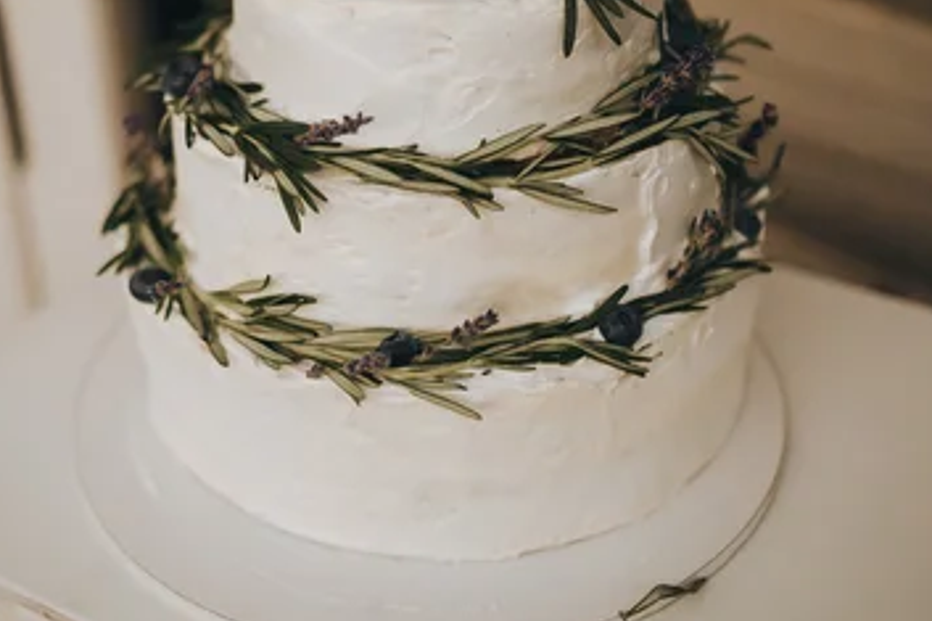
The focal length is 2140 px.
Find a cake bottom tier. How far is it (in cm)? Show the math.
Pixel: (447, 455)
Edge pixels: (172, 450), (732, 424)
Apparent size = √((732 - 172)² + (450 - 424)²) = 561 px
Real size ≈ 23.3 cm
Depth = focal length · real size / apparent size = 2140 · 23.3 / 561 = 88.9 cm
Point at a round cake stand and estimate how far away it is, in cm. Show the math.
Pixel: (384, 582)
Edge pixels: (99, 519), (727, 556)
Apparent size = √((727 - 99)² + (556 - 519)²) = 629 px
Real size ≈ 26.5 cm
Depth = focal length · real size / apparent size = 2140 · 26.5 / 629 = 90.2 cm
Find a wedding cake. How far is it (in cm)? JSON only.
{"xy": [447, 207], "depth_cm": 82.9}
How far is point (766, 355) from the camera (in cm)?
103.8
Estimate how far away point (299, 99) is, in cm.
85.2
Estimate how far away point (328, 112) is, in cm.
84.3
